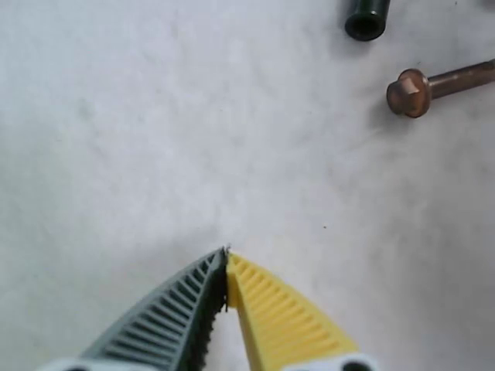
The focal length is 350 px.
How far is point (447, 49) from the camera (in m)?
0.165
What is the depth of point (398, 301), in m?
0.139
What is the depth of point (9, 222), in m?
0.154
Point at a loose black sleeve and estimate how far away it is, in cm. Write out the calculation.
Location: (366, 17)
Edges: (346, 20), (386, 20)
Size in the image = 386 - 346 = 40 px
True size: about 1.8 cm
Depth = focal length * true size / size in the image = 350 * 1.8 / 40 = 15.8 cm
